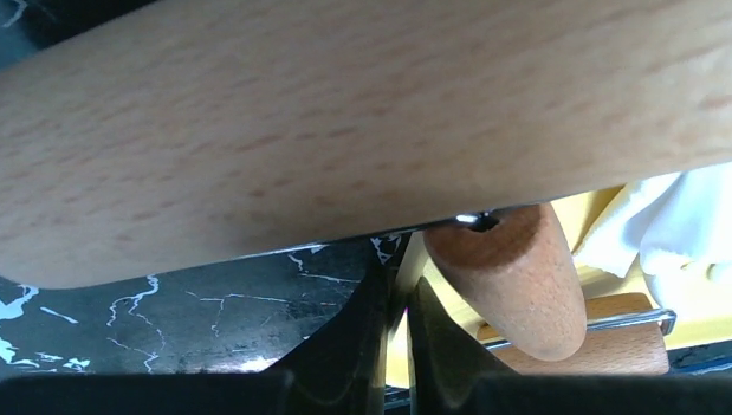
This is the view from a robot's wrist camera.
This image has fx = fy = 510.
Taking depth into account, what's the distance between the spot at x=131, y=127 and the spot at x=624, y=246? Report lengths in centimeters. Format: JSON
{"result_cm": 12.3}
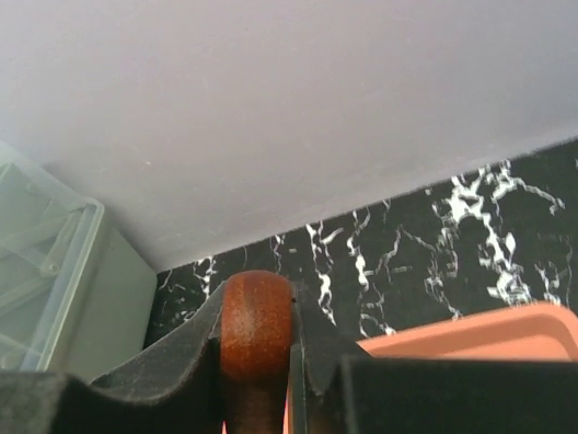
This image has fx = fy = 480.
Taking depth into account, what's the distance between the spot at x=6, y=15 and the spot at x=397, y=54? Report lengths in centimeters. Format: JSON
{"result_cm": 28.2}
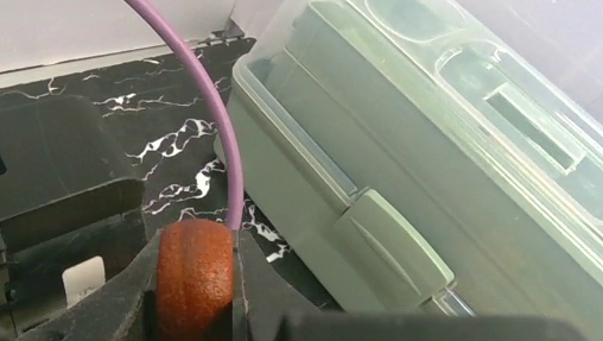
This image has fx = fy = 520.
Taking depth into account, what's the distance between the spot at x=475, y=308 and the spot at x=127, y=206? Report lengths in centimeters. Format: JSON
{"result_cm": 32.7}
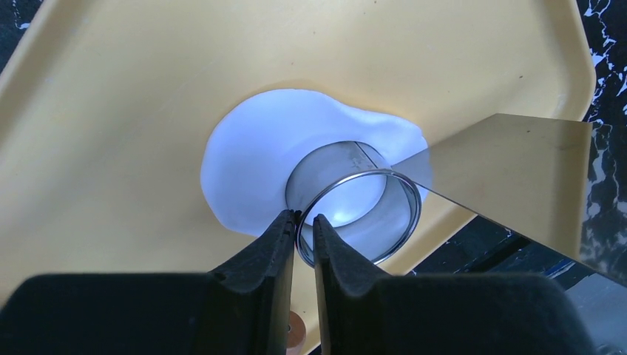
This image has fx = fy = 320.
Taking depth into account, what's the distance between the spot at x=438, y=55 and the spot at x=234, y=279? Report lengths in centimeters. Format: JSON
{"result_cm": 13.3}
